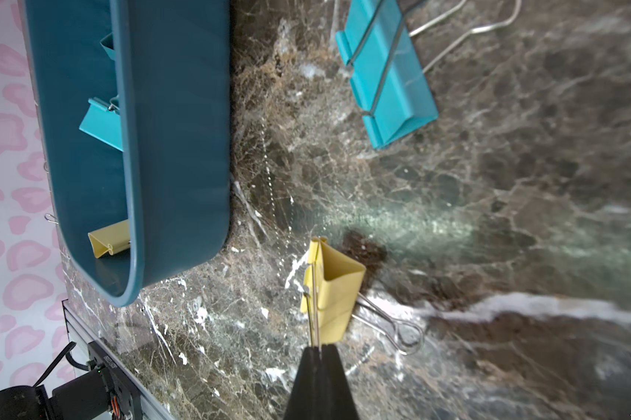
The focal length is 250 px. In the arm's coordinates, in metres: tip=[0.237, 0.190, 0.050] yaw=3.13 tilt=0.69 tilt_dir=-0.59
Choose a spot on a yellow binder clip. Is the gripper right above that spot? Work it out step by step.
Yellow binder clip: pixel (334, 289)
Going straight down, the gripper lands at: (363, 316)
Gap right in the image ≈ -0.003 m
Gap up in the image ≈ 0.021 m
Image right, in the arm's axes = (cos(yaw), sin(yaw)) = (cos(3.13), sin(3.13)) = (-1.000, 0.012)
Image up, in the arm's axes = (-sin(yaw), cos(yaw)) = (-0.012, -1.000)
Move = gap right × image right + gap up × image up = -0.003 × (-1.000, 0.012) + 0.021 × (-0.012, -1.000) = (0.003, -0.021) m
New position = tip + move = (0.237, 0.190) + (0.003, -0.021) = (0.240, 0.169) m
Length of the move = √(0.003² + (-0.021)²) = 0.021 m
Lined up (within 0.02 m)? 0.021 ≥ 0.02, so no
